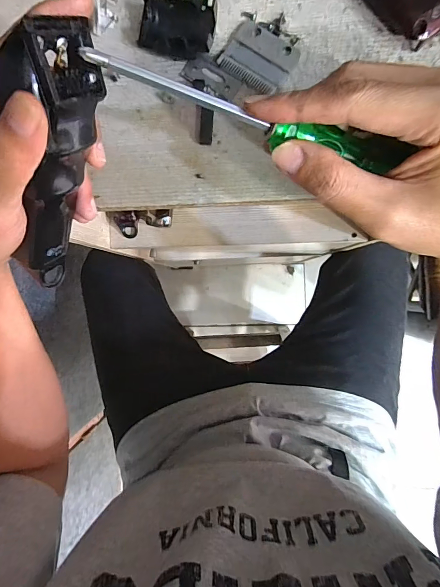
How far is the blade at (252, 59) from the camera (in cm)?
24.0
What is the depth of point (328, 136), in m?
0.175
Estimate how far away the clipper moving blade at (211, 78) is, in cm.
24.7
